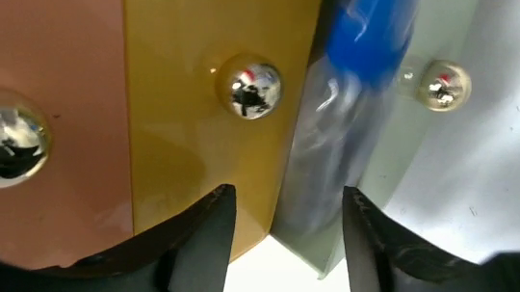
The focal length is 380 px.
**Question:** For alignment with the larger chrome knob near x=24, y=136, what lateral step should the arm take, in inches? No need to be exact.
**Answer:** Approximately 2 inches to the left.

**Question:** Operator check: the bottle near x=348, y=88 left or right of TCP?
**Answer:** That's right.

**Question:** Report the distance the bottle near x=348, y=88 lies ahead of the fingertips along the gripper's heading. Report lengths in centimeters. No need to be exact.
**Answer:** Estimated 3 centimeters.

